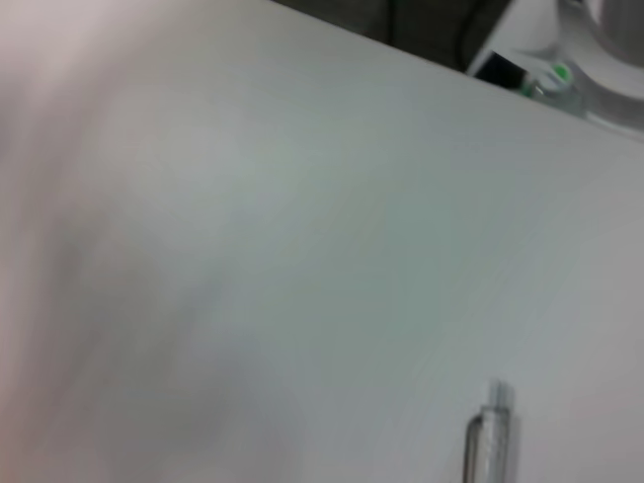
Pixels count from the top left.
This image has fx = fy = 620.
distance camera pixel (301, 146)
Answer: 0.332 metres
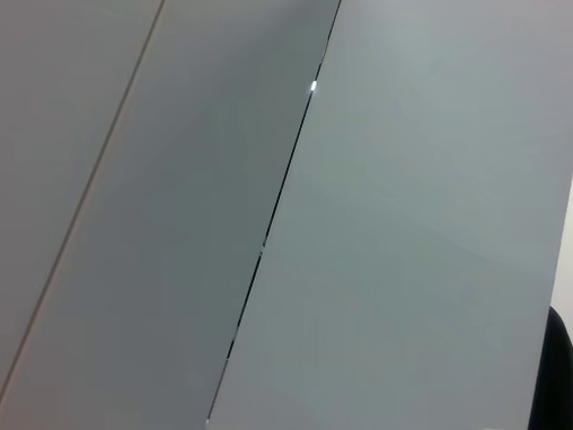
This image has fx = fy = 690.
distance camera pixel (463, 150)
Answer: 0.982 metres
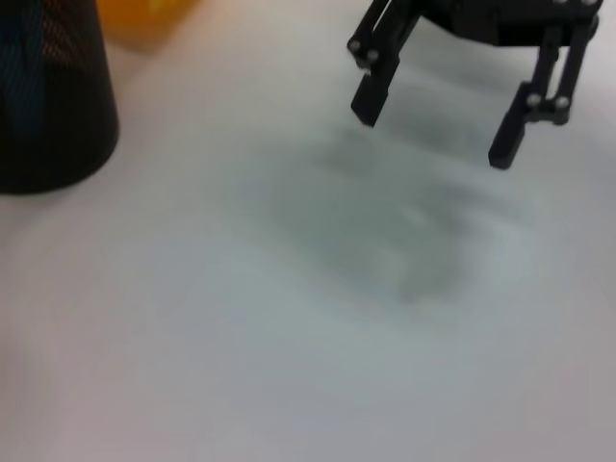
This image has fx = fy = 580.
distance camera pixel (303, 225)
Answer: 0.277 metres
